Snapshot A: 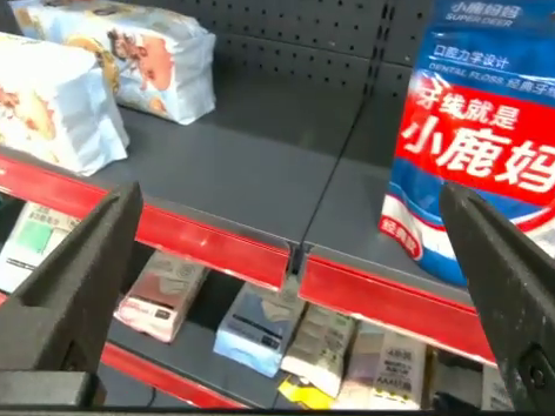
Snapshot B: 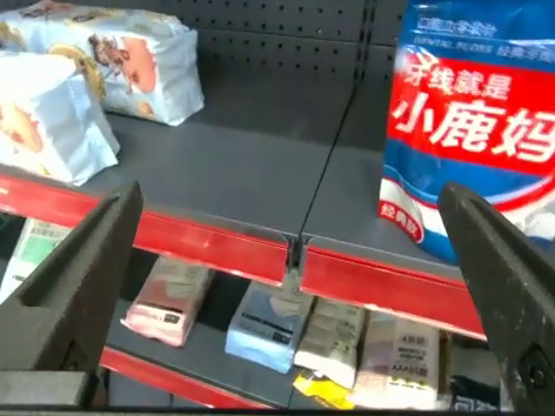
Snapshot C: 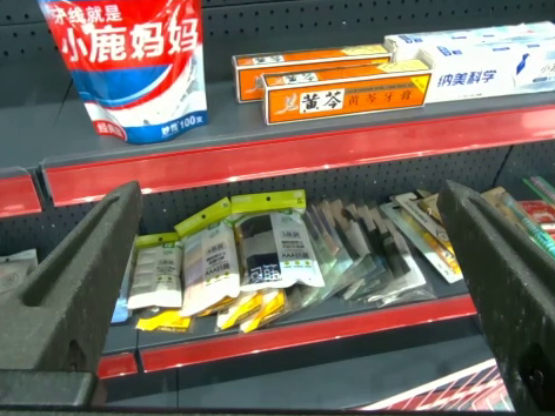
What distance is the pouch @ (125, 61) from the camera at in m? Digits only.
0.366

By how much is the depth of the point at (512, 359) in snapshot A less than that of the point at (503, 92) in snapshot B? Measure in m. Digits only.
0.153

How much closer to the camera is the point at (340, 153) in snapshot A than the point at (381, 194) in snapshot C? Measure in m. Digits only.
0.497

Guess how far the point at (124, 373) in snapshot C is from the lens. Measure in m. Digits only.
0.696

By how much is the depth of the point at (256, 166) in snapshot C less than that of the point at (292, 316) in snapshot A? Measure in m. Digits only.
0.275

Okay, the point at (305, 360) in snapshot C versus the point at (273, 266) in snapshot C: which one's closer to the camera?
point at (273, 266) in snapshot C

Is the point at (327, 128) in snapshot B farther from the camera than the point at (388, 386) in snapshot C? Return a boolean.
False

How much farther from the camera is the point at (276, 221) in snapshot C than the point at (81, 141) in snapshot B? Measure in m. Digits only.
0.404

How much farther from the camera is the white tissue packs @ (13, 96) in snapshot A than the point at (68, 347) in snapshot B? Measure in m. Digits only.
0.246

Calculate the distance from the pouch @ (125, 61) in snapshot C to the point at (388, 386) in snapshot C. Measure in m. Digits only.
0.963

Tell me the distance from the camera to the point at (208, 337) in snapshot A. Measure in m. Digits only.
0.700

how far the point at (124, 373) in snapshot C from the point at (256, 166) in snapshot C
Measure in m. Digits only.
0.511

